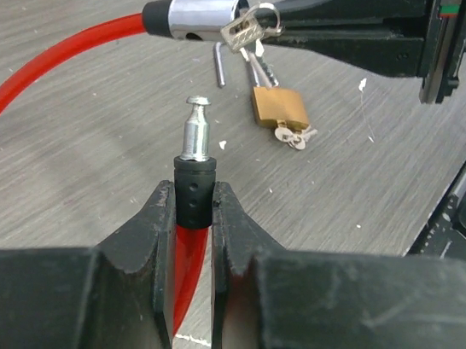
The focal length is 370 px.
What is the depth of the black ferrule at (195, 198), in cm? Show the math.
Real size: about 2.5 cm
Edges: (195, 161), (195, 229)
Size in pixels = 229 - 161 = 68 px
Depth = focal length * real size / size in pixels = 370 * 2.5 / 68 = 13.6 cm
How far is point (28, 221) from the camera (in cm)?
27.0
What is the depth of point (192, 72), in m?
0.40
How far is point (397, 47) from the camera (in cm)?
17.1
